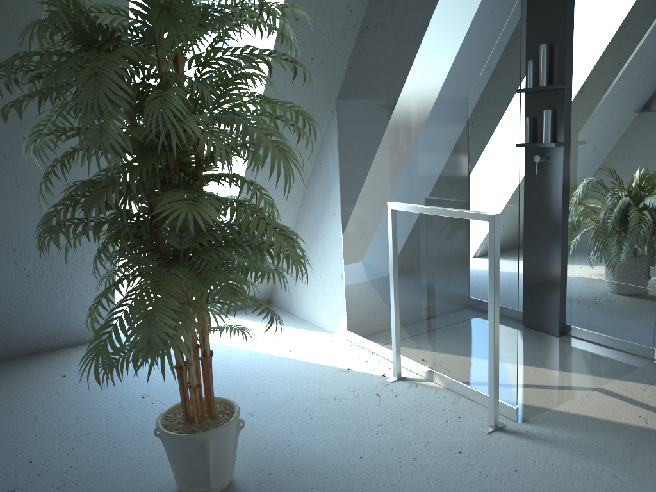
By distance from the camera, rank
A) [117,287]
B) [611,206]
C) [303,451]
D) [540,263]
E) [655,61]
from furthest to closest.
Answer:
[540,263], [611,206], [655,61], [303,451], [117,287]

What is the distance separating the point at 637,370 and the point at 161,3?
2.58 metres

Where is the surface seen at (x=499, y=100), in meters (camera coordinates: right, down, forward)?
(0.65, -0.55, 2.14)

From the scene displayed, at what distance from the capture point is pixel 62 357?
129 inches

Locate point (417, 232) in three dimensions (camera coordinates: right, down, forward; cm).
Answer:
(42, -6, 265)

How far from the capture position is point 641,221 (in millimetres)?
2766

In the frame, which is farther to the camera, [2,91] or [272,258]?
[2,91]

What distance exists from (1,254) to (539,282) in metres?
2.84

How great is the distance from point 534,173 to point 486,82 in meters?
1.16

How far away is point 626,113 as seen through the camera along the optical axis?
2749mm

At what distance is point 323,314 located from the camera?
3.51 m

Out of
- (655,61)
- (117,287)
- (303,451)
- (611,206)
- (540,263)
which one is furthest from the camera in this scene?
(540,263)

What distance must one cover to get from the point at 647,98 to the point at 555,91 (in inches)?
18.3

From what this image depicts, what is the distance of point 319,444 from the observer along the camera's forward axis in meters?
2.21

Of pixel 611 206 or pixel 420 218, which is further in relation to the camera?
pixel 611 206

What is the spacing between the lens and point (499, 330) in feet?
7.57

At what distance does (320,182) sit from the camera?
3313 mm

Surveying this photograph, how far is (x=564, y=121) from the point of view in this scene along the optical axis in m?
2.97

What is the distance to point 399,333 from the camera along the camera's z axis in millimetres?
2709

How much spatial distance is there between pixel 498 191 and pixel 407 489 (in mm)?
1143

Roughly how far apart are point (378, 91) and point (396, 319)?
110cm

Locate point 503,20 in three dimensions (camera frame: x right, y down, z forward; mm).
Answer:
(641, -823, 2070)

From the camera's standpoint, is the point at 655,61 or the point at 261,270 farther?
the point at 655,61
